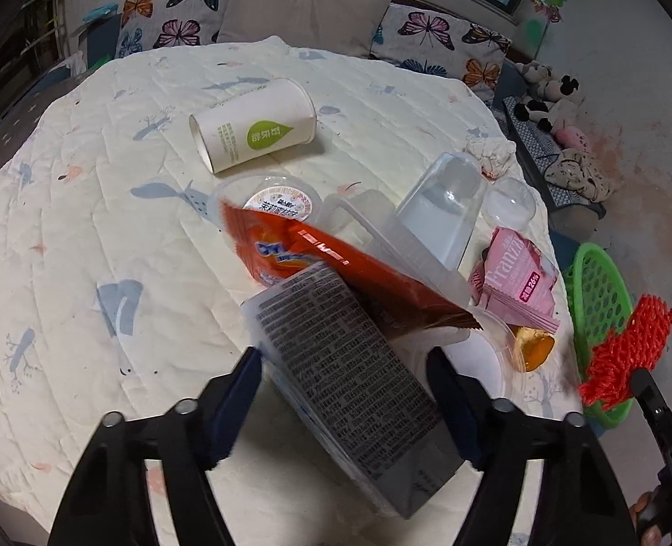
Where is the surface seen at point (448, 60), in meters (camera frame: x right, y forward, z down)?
(0.419, 0.770, -0.809)

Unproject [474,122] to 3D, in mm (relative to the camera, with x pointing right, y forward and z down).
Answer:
(219, 358, -241)

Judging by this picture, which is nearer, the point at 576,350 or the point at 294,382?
the point at 294,382

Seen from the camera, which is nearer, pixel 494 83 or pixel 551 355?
pixel 551 355

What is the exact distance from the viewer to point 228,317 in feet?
0.520

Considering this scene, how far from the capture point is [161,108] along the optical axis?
0.238 meters

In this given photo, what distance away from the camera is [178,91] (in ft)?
0.841

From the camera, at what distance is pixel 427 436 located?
0.088m

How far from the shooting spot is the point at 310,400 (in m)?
0.088

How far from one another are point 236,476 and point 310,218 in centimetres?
15.5

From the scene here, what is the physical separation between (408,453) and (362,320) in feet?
0.178

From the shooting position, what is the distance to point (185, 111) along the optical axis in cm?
23.9

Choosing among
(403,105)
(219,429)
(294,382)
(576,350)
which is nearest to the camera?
(219,429)

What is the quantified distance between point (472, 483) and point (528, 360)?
0.099 m

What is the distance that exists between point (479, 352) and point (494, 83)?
1242 mm

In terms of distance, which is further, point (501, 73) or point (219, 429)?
point (501, 73)

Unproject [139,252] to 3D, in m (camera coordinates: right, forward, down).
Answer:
(-0.139, 0.163, -0.015)

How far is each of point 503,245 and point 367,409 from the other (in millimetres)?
150

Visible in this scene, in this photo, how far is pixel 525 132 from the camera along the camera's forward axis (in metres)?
0.894

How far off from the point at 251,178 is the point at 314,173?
0.171 ft

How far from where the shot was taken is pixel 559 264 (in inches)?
28.35

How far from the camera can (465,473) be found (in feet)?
0.449

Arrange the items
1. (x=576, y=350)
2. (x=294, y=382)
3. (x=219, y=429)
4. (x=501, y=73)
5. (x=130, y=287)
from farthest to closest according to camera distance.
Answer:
(x=501, y=73), (x=576, y=350), (x=130, y=287), (x=294, y=382), (x=219, y=429)
